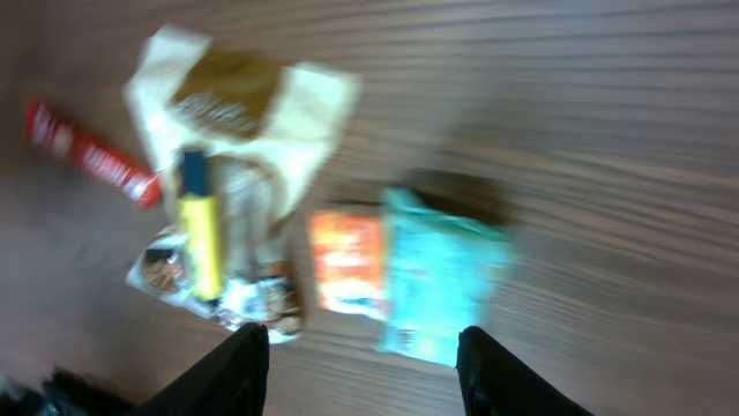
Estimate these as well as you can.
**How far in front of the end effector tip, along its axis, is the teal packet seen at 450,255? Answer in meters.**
0.117m forward.

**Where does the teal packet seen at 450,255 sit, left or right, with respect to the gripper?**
My answer: right.

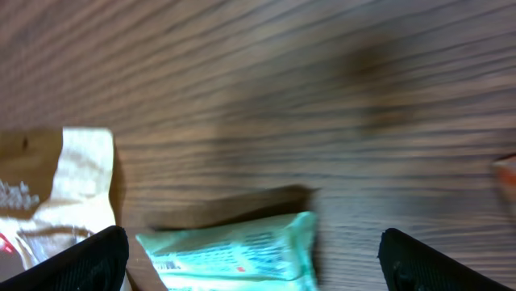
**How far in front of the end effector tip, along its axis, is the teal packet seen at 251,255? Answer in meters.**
0.034m forward.

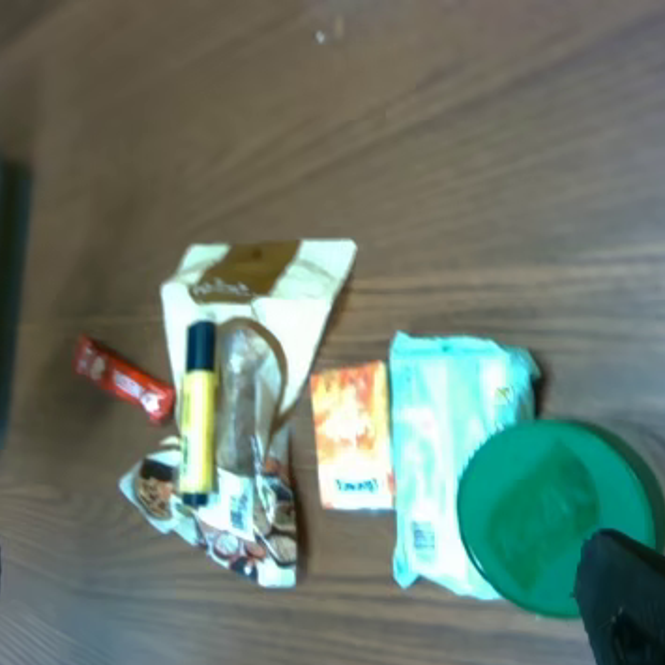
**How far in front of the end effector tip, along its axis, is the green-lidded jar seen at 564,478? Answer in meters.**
0.093m forward.

